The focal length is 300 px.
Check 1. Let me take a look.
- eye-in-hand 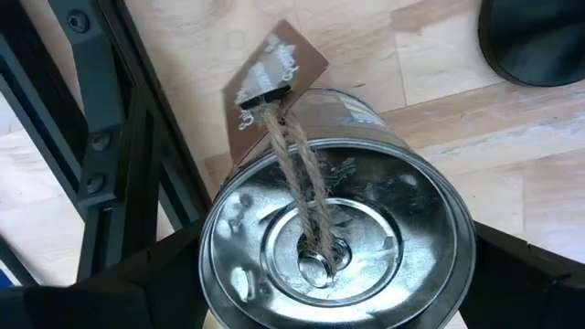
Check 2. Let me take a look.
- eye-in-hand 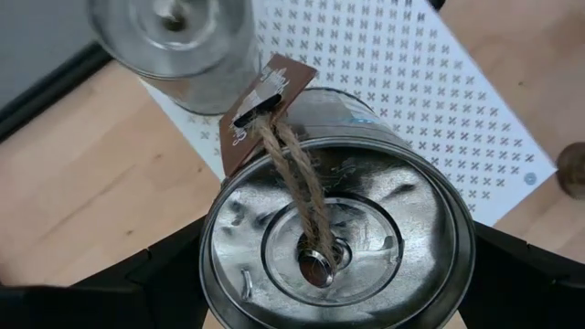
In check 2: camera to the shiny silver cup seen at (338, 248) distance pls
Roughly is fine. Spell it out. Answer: seven centimetres
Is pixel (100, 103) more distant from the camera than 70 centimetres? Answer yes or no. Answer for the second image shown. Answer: no
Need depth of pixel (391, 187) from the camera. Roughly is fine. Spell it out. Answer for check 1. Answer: eight centimetres
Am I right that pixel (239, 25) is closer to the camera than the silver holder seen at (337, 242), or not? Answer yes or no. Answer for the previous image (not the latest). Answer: no
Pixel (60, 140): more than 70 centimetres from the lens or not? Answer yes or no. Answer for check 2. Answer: no
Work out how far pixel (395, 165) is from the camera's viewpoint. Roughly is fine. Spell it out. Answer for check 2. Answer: seven centimetres
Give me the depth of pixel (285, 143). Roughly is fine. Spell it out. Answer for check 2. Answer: seven centimetres
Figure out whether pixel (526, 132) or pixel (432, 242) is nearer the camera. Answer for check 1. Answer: pixel (432, 242)
